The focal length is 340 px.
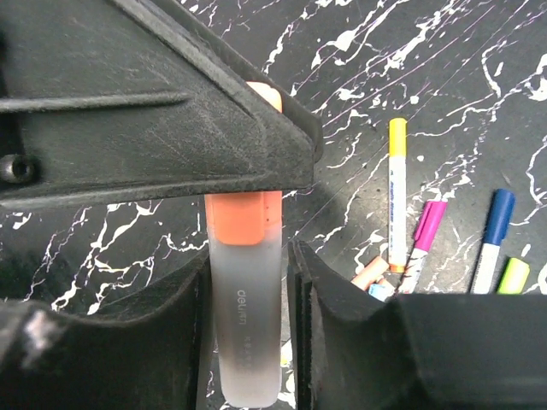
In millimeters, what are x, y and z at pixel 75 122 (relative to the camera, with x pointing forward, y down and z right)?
(83, -21, -49)

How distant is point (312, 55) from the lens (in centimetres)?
29.8

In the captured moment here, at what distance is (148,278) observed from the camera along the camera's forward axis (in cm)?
32.9

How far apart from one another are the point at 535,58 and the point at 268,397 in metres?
0.301

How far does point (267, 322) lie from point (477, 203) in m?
0.217

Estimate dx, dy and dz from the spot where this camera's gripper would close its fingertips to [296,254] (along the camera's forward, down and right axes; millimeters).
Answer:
(-28, 0, 16)

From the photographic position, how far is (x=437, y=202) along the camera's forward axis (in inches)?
10.06

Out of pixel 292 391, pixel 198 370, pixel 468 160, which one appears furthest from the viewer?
pixel 292 391

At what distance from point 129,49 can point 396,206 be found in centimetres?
23.0

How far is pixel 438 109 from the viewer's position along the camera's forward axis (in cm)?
26.8

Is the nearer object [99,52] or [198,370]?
[99,52]

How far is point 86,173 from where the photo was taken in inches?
3.39

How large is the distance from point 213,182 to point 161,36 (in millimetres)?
35

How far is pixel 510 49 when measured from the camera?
0.844 ft

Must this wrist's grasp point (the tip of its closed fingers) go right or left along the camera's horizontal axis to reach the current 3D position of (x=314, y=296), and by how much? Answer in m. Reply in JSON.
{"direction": "right", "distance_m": 0.018}

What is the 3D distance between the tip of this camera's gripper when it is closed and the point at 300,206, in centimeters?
14.9

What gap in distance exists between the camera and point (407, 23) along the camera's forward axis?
0.912 ft

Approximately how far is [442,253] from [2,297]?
1.507 ft

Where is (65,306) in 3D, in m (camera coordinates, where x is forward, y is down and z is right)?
(0.354, 0.104, -0.222)

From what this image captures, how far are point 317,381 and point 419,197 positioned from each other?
223mm

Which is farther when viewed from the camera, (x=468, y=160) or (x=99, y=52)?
(x=468, y=160)

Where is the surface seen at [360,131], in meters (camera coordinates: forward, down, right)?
(0.284, -0.064, 0.073)

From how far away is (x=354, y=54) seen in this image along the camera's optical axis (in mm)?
288

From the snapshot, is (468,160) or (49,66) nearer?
(49,66)

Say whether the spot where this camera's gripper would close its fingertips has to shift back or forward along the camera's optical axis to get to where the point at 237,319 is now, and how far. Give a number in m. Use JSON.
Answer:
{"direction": "back", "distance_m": 0.032}

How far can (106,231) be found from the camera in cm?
34.5

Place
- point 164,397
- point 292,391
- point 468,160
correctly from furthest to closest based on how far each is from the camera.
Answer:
point 292,391
point 468,160
point 164,397
